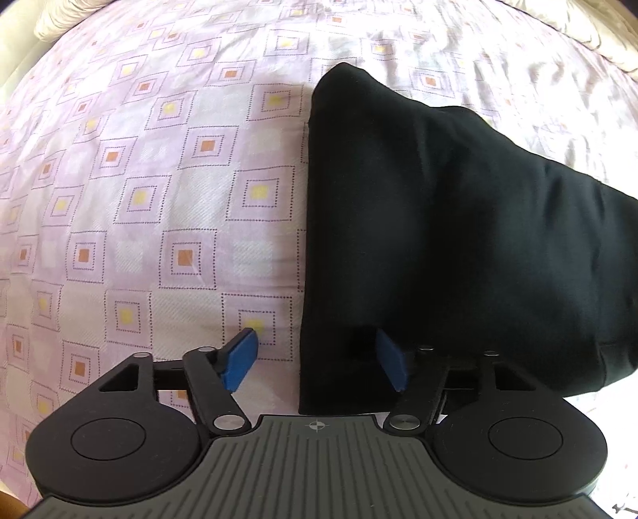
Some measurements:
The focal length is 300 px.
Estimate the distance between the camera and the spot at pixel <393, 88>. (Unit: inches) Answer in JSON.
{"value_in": 8.0}

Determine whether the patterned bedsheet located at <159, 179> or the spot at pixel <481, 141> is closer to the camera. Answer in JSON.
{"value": "spot at pixel <481, 141>"}

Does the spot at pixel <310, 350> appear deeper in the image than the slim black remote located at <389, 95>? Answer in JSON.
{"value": null}

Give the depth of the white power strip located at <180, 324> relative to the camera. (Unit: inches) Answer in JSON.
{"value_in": null}

